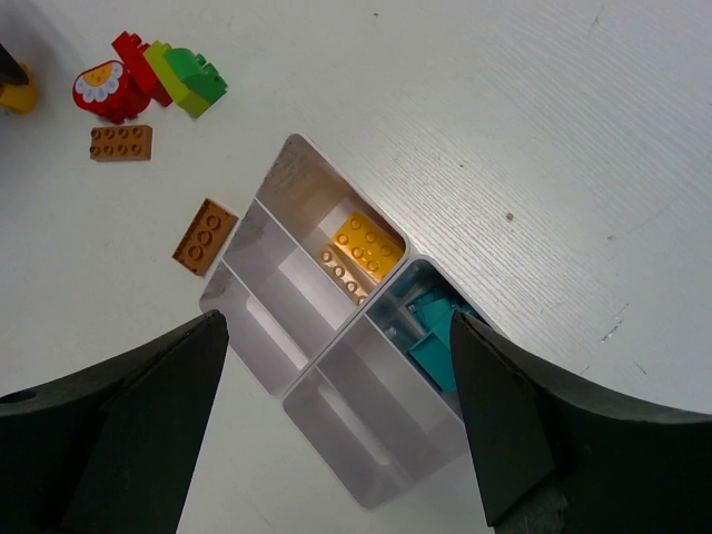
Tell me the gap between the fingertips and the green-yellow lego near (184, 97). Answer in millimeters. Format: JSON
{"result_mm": 321}

